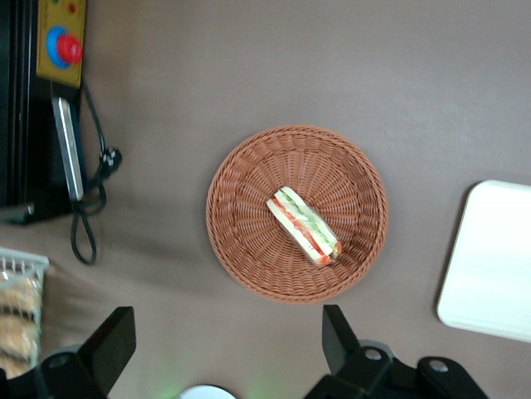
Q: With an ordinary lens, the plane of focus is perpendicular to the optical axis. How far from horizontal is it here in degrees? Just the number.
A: 10
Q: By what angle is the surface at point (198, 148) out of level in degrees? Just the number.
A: 0
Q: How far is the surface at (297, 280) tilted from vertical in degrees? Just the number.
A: 37
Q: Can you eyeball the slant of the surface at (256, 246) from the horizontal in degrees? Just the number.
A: 3
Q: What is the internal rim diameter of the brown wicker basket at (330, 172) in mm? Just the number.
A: 273
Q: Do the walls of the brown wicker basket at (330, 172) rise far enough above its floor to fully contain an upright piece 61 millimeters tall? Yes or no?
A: No
